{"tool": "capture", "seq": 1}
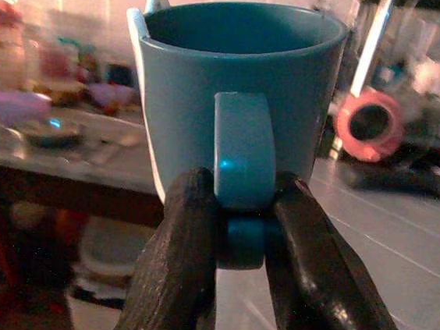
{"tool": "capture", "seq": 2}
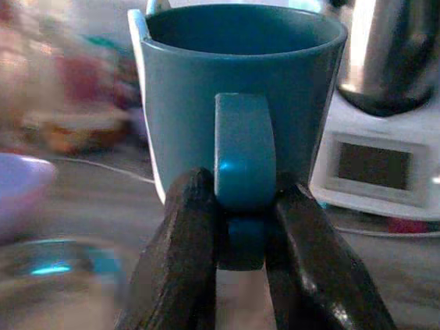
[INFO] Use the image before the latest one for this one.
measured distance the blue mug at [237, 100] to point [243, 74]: 8 mm
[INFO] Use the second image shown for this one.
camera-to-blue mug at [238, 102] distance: 94 mm
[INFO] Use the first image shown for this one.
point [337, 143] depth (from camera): 739 mm
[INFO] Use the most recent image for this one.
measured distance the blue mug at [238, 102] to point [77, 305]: 220 mm
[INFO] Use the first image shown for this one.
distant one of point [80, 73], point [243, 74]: Point [80, 73]
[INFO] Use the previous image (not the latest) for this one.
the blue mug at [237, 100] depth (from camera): 94 mm
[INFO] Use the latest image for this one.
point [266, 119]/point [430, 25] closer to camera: Point [266, 119]
